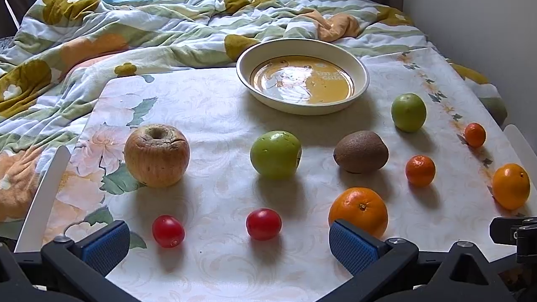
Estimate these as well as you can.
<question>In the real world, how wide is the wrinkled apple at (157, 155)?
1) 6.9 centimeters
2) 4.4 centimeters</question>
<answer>1</answer>
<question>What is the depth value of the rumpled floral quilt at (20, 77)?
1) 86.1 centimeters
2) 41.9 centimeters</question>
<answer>1</answer>
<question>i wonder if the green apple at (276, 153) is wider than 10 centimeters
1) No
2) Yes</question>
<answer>1</answer>
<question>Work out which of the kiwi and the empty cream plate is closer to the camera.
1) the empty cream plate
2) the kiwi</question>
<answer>2</answer>
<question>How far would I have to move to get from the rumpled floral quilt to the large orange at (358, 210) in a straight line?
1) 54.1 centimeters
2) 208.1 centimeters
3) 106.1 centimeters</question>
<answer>3</answer>
